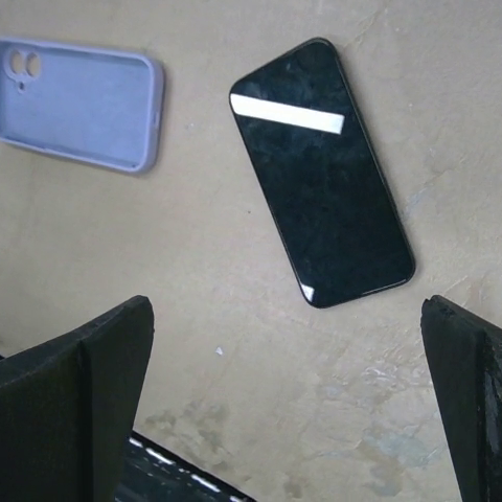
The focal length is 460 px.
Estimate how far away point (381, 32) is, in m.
0.247
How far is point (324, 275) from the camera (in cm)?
27.3
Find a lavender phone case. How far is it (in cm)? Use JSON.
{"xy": [75, 110], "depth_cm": 32.6}
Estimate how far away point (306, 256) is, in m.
0.275
